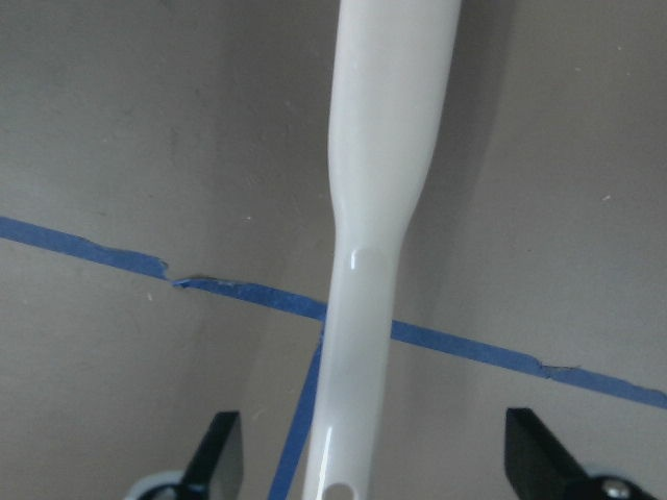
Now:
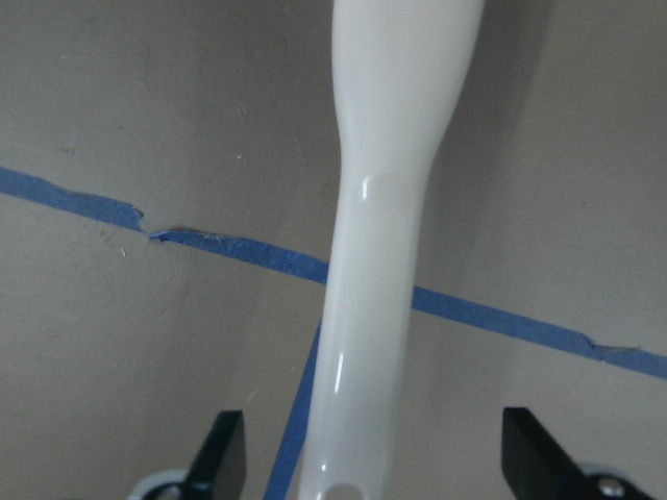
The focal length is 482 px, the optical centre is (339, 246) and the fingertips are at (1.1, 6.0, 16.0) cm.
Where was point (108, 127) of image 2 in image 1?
[140, 195]
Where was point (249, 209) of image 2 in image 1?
[257, 260]
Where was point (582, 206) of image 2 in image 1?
[527, 253]
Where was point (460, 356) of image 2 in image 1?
[432, 378]
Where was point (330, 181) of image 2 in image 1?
[324, 238]
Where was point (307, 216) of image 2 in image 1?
[305, 264]
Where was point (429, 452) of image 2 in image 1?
[409, 460]
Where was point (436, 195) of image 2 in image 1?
[409, 246]
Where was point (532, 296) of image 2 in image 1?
[489, 326]
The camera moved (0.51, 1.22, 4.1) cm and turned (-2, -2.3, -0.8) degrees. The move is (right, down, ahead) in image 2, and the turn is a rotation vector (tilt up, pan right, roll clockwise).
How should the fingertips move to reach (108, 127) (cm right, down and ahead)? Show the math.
In image 1: (140, 195)
Lens distortion: small
Corrected for the turn = (140, 195) rotated by (2, 2.3, 0.8) degrees = (162, 176)
Disparity in x = 162 - 108 = 54 px
Pixels from centre = 162 - 339 = -177 px
Depth = (focal length × move right - pixels from centre × move ahead) / disparity = (482 × 0.51 - (-177) × 4.1) / 54 = (245.82 - (-725.7)) / 54 = 971.52 / 54 = 18.0 cm
Right of the camera = (x - centre x) × depth / focal length = (108 - 339) × 18.0 / 482 = -8.6 cm
Down from the camera = (y - centre y) × depth / focal length = (127 - 246) × 18.0 / 482 = -4.4 cm
From the fingertips = (right, down, depth) - fingertips = (-8.6, -4.4, 18.0) - (1.1, 6.0, 16.0) = (-9.7, -10.4, 2.0) cm
If I closed now, would that point be between the fingertips? no
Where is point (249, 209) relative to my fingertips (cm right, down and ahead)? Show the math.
In image 1: (257, 260)
Lens distortion: small
Corrected for the turn = (257, 260) rotated by (2, 2.3, 0.8) degrees = (277, 242)
Disparity in y = 242 - 209 = 33 px
Pixels from centre = 242 - 246 = -4 px
Depth = (focal length × move down - pixels from centre × move ahead) / disparity = (482 × 1.22 - (-4) × 4.1) / 33 = (588.04 - (-16.4)) / 33 = 604.44 / 33 = 18.3 cm
Right of the camera = (x - centre x) × depth / focal length = (249 - 339) × 18.3 / 482 = -3.4 cm
Down from the camera = (y - centre y) × depth / focal length = (209 - 246) × 18.3 / 482 = -1.4 cm
From the fingertips = (right, down, depth) - fingertips = (-3.4, -1.4, 18.3) - (1.1, 6.0, 16.0) = (-4.5, -7.4, 2.3) cm
If I closed now, would that point be between the fingertips? no
